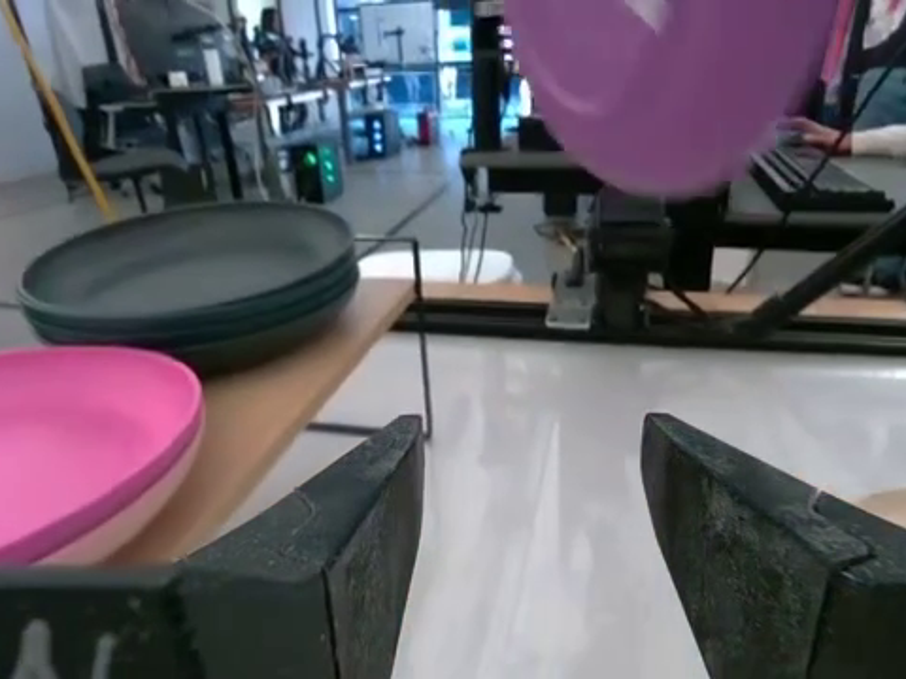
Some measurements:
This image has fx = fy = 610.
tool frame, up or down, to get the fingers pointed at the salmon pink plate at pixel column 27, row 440 Shift down.
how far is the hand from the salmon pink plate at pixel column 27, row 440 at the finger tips Distance is 28.4 centimetres.
